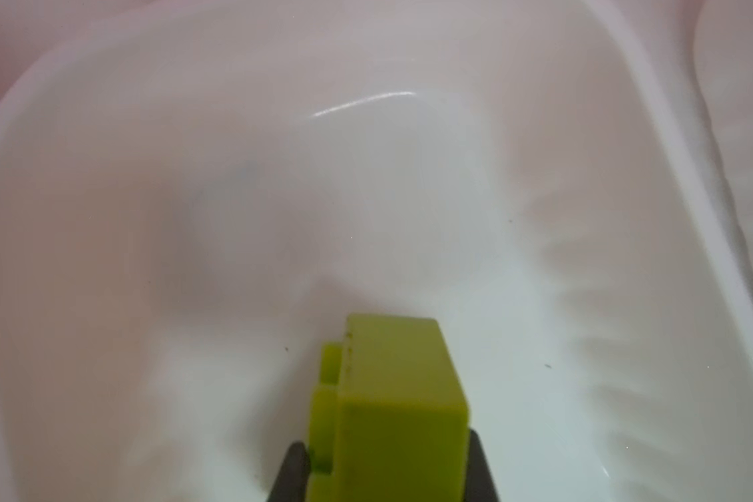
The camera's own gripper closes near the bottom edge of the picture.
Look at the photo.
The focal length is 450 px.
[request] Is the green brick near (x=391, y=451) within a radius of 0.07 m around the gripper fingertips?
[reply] Yep.
